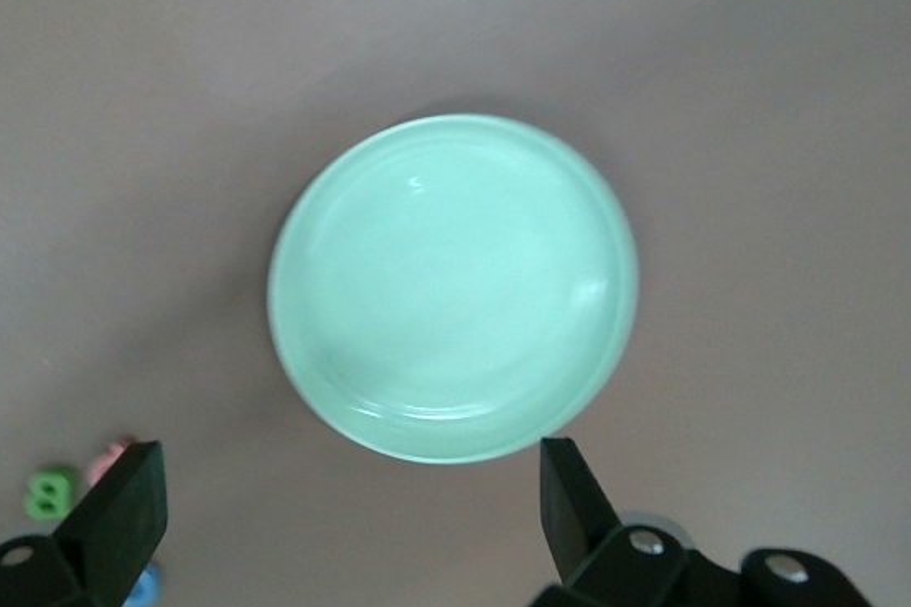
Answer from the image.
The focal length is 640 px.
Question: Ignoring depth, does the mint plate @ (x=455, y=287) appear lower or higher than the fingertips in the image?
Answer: higher

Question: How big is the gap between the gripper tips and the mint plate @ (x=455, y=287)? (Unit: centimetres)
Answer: 21.0 centimetres

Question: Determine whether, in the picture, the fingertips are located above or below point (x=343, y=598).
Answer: above

